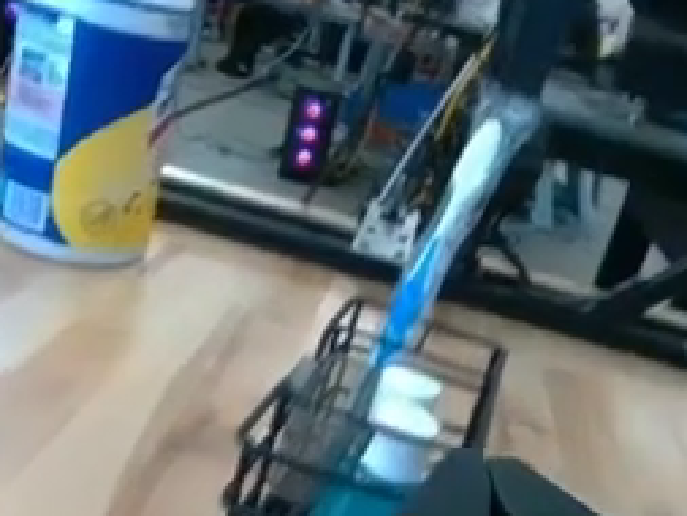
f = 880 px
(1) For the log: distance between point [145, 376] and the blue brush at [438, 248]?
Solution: Around 0.207 metres
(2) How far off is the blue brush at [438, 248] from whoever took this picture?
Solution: Around 0.395 metres
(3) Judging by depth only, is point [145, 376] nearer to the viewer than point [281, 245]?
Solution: Yes
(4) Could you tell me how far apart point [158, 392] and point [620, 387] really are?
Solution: Around 0.365 metres
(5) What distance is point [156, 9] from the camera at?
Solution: Around 0.594 metres
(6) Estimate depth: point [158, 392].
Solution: Around 0.494 metres
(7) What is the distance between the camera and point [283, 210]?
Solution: Around 0.821 metres
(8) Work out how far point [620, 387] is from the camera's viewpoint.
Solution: Around 0.669 metres
